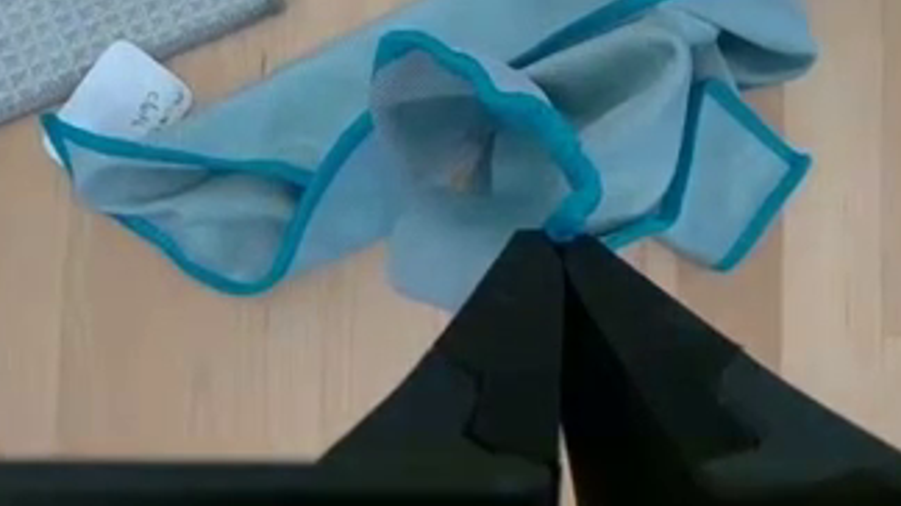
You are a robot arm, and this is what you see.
### What does the small white tag at [132, 95] measure across?
~3.1 cm

### Depth estimate for the small white tag at [132, 95], please.
~32.5 cm

